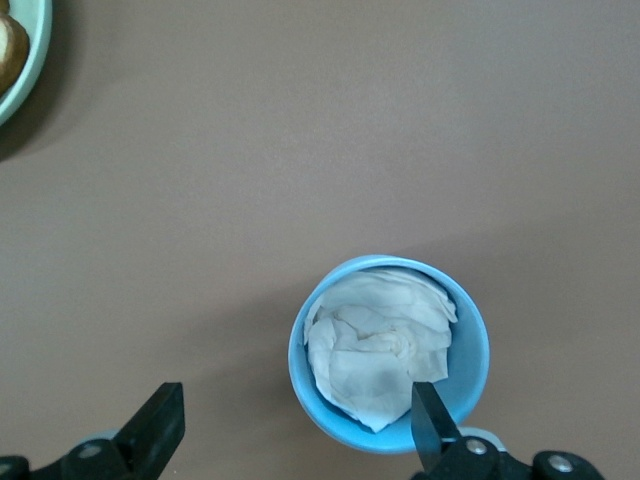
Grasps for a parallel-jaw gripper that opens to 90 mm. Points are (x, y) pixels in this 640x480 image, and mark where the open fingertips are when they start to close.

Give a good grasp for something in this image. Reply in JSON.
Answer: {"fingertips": [[334, 250], [408, 404]]}

